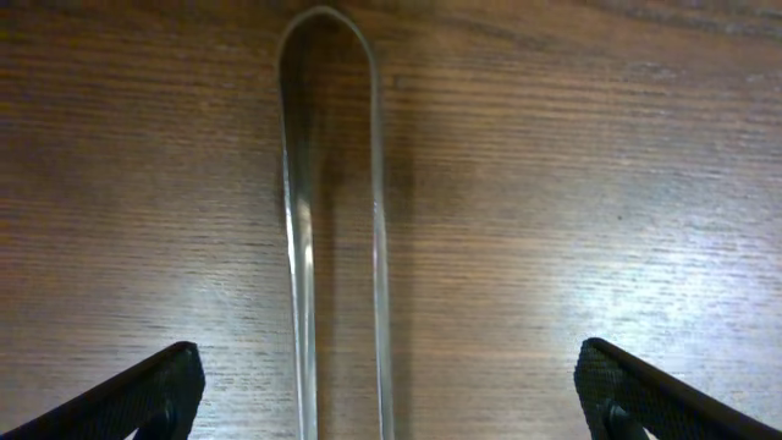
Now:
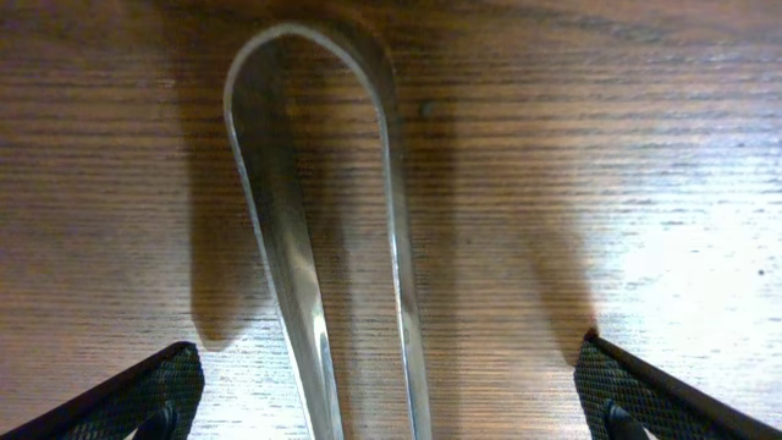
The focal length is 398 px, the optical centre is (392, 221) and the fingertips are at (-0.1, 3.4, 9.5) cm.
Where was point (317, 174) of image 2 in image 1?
[319, 124]
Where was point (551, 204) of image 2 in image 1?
[481, 157]
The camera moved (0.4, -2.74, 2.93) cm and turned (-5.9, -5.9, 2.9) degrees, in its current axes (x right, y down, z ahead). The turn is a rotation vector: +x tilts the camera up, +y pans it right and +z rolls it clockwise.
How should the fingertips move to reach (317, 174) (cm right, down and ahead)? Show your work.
Match in image 1: (319, 124)
Lens distortion: small
Corrected for the turn = (319, 124) rotated by (5.9, 5.9, -2.9) degrees = (353, 84)
Disparity in y = 84 − 174 = -90 px
Pixels from centre = 84 − 221 = -137 px
Depth = (focal length × move down − pixels from centre × move ahead) ÷ disparity = (398 × (-2.74) − (-137) × 2.93) ÷ (-90) = (-1090.52 − (-401.41)) ÷ (-90) = -689.11 ÷ (-90) = 7.7 cm
Right of the camera = (x − centre x) × depth ÷ focal length = (317 − 392) × 7.7 ÷ 398 = -1.5 cm
Down from the camera = (y − centre y) × depth ÷ focal length = (174 − 221) × 7.7 ÷ 398 = -0.9 cm
Offset = (right, down, depth) − fingertips = (-1.5, -0.9, 7.7) − (-0.1, 3.4, 9.5) = (-1.4, -4.3, -1.8) cm
Would closing now pinch that exact spot? no
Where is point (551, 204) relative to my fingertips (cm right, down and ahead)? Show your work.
Match in image 1: (481, 157)
Lens distortion: small
Corrected for the turn = (481, 157) rotated by (5.9, 5.9, -2.9) degrees = (523, 106)
Disparity in y = 106 − 204 = -98 px
Pixels from centre = 106 − 221 = -115 px
Depth = (focal length × move down − pixels from centre × move ahead) ÷ disparity = (398 × (-2.74) − (-115) × 2.93) ÷ (-98) = (-1090.52 − (-336.95)) ÷ (-98) = -753.57 ÷ (-98) = 7.7 cm
Right of the camera = (x − centre x) × depth ÷ focal length = (551 − 392) × 7.7 ÷ 398 = 3.1 cm
Down from the camera = (y − centre y) × depth ÷ focal length = (204 − 221) × 7.7 ÷ 398 = -0.3 cm
Offset = (right, down, depth) − fingertips = (3.1, -0.3, 7.7) − (-0.1, 3.4, 9.5) = (3.2, -3.7, -1.8) cm
Would closing now pinch that exact spot? no
